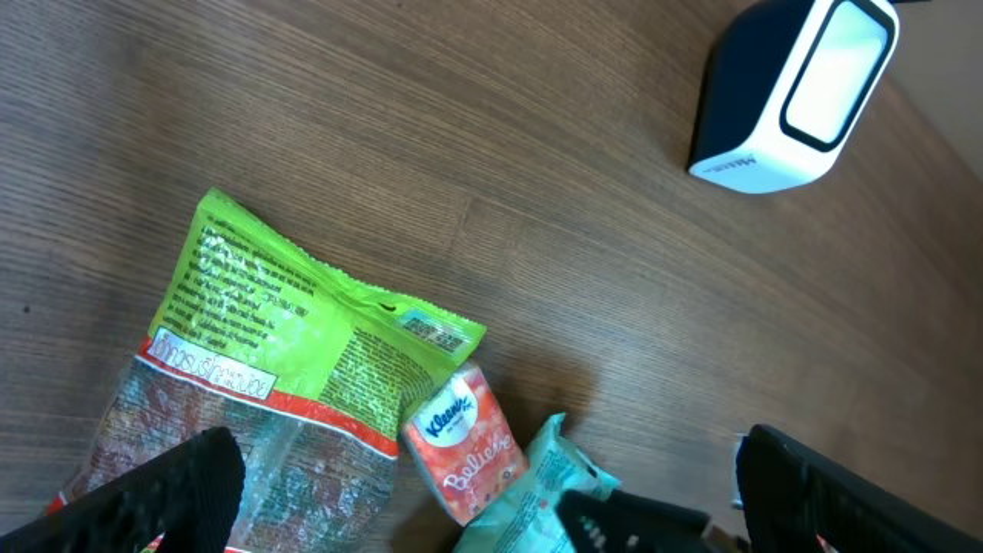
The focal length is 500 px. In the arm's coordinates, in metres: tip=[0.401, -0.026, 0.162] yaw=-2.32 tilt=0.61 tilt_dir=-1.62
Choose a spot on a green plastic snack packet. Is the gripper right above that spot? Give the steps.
Green plastic snack packet: at (295, 355)
Spot straight below the gripper: (343, 332)
Error right in the image ≈ -0.019 m
Error up in the image ≈ -0.008 m
Image right, in the arm's axes = (cos(yaw), sin(yaw)) = (cos(-2.32), sin(-2.32)) = (-0.681, -0.732)
Image up, in the arm's axes = (-sin(yaw), cos(yaw)) = (0.732, -0.681)
Move = error right · image right + error up · image up = -0.019 · (-0.681, -0.732) + (-0.008) · (0.732, -0.681) = (0.007, 0.019) m
New position = tip + move = (0.401, -0.026) + (0.007, 0.019) = (0.408, -0.007) m
Length of the move = √(0.007² + 0.019²) = 0.02025 m
Lined up (within 0.02 m)? 0.02025 ≥ 0.02, so no
